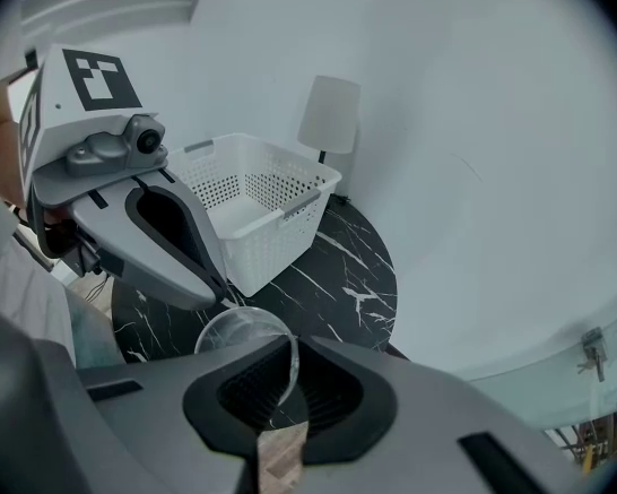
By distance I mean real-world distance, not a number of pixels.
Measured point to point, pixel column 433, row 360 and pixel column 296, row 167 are 106.9 cm apart.
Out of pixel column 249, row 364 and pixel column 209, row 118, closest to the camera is pixel column 249, row 364.
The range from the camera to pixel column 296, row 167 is 36.3 cm.
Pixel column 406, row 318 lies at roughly 70.1 cm from the camera.
